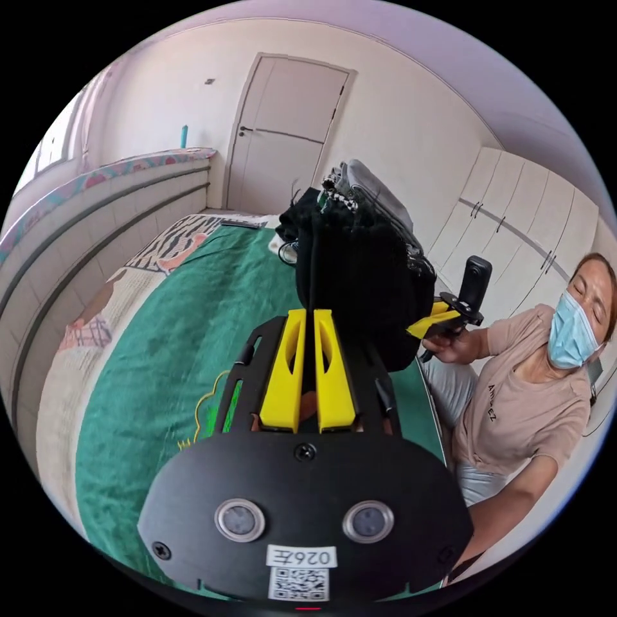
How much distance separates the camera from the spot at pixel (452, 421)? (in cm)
59.1 centimetres
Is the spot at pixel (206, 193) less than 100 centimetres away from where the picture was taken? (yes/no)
No
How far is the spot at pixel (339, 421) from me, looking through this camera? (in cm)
6.2 centimetres
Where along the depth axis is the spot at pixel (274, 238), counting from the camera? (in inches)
32.8 inches
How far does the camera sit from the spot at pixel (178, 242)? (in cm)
70.6 centimetres
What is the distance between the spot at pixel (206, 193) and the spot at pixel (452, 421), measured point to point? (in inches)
141.8 inches
